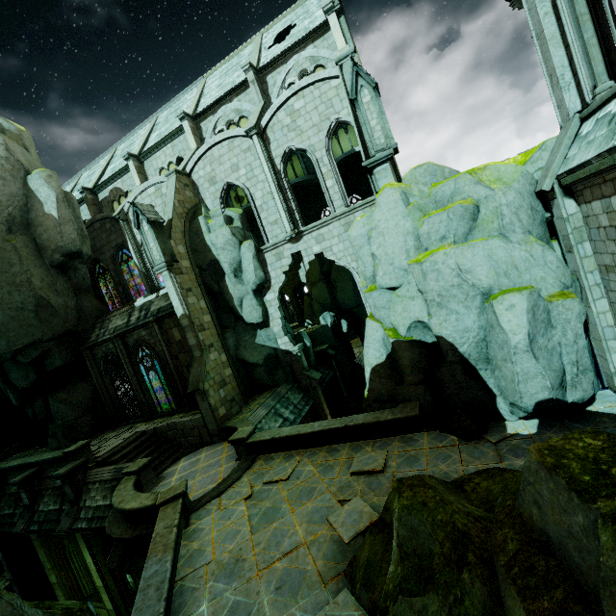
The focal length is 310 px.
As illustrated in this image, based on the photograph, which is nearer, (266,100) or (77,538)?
(77,538)

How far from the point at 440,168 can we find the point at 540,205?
137 inches

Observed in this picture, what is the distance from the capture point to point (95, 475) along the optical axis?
14.9 meters

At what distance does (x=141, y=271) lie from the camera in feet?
72.5

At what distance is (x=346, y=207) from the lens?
16.9m

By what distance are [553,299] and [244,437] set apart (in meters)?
11.7

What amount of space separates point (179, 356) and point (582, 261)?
59.2 ft

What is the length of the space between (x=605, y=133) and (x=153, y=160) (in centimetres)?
2726

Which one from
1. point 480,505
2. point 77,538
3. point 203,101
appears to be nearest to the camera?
point 480,505

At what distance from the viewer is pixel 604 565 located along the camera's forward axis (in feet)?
8.25

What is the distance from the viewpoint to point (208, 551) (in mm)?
8359

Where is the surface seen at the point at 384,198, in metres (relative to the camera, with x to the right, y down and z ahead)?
(2.73, -3.90, 10.99)

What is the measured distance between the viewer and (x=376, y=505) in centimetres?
793

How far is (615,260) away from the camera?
284 inches

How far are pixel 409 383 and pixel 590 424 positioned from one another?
487cm

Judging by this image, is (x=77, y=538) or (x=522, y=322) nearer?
(x=522, y=322)

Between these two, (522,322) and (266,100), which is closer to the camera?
(522,322)

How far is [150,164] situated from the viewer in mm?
24750

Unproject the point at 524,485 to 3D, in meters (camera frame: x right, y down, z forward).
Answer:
(2.67, 2.19, 3.80)

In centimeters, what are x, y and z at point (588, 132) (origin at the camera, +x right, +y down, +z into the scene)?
(646, -405, 709)

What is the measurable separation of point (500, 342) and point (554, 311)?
4.80 feet

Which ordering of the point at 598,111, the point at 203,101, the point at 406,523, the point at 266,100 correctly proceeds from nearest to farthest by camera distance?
the point at 406,523 < the point at 598,111 < the point at 266,100 < the point at 203,101

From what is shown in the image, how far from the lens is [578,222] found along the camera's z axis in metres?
8.05
